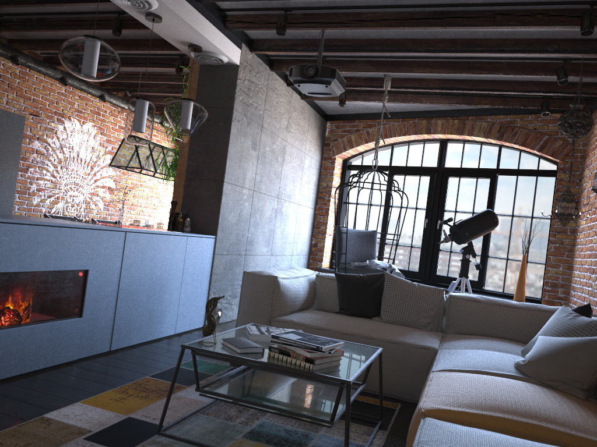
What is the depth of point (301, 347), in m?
2.244
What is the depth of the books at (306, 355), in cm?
224.7
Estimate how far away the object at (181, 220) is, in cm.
465.6
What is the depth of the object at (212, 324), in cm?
231.3
